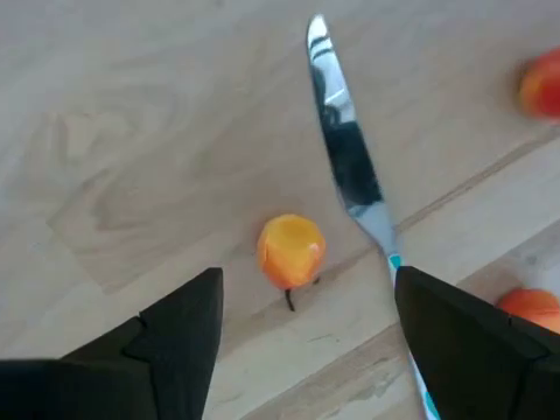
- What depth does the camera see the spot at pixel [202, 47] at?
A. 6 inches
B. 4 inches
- A.
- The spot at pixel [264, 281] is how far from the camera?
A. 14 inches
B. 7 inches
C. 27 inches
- B.
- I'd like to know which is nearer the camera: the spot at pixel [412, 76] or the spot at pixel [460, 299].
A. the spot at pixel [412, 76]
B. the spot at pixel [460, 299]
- B.
